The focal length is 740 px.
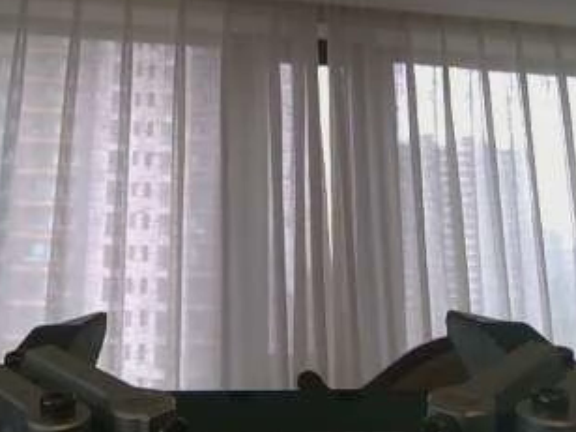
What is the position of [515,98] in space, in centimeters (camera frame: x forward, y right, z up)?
(302.0, 91.9, 48.3)

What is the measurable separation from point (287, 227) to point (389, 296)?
17.88 inches

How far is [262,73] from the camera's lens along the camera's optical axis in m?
2.753

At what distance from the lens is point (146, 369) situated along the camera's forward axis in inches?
96.60

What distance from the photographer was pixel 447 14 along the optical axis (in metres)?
2.838

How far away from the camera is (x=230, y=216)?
8.608ft

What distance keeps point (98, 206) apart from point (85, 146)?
21.8 centimetres

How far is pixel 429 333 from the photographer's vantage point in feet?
8.927

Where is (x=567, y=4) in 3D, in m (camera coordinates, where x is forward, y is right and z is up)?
(2.717, 1.027, 0.780)

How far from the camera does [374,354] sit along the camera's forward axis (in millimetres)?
2690

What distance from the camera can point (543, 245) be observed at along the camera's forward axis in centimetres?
292.0

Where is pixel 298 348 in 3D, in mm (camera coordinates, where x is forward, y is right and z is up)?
(2613, 33, -456)

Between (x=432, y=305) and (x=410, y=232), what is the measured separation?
27.7 cm

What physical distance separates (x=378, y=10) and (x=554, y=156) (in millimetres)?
915

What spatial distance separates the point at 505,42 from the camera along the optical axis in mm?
3058

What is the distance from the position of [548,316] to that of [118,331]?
1592mm

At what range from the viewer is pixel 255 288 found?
2.602 m

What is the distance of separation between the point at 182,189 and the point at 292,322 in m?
0.605
